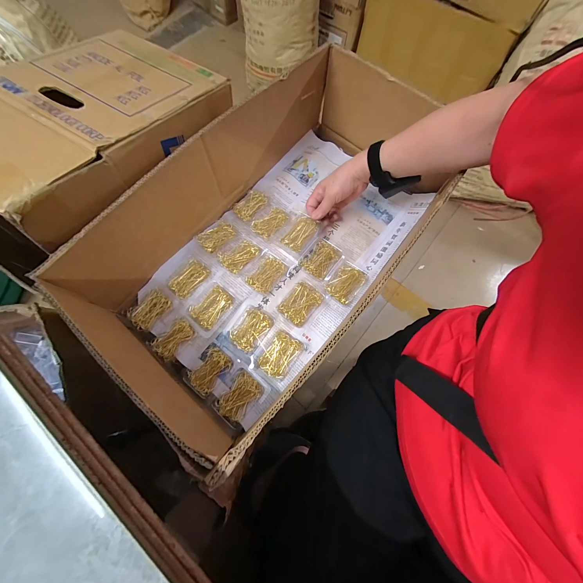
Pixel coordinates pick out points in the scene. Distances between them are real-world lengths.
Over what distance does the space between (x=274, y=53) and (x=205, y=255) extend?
4.053ft

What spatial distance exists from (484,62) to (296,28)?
2.555 ft

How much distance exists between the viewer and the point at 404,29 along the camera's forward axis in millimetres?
1122

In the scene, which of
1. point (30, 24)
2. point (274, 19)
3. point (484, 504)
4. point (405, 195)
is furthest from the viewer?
point (274, 19)

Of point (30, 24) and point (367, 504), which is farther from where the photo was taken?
point (30, 24)

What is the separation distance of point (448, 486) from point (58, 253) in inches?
19.93

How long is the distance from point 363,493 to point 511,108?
455 millimetres

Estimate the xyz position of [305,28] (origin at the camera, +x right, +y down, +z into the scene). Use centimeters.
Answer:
(6.3, -119.5, 116.7)

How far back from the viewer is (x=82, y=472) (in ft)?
0.63

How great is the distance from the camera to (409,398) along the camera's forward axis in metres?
0.30

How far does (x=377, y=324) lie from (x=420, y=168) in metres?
0.72

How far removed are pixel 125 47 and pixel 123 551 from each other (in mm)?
826

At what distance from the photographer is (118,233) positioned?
35.6 centimetres

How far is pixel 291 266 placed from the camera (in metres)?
0.49

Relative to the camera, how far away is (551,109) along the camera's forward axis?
20.3 centimetres

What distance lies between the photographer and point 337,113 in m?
0.55

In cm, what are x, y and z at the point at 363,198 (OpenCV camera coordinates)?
(15.2, -19.8, 54.4)

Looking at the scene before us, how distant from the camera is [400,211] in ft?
1.72

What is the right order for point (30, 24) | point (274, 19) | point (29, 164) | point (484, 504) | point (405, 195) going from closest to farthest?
point (484, 504) < point (29, 164) < point (405, 195) < point (30, 24) < point (274, 19)

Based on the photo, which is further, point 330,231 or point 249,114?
point 330,231

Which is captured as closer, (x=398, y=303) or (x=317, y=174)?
(x=317, y=174)

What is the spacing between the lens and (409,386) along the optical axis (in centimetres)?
28.4

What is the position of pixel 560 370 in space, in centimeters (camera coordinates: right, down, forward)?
(15.3, 4.5, 14.6)
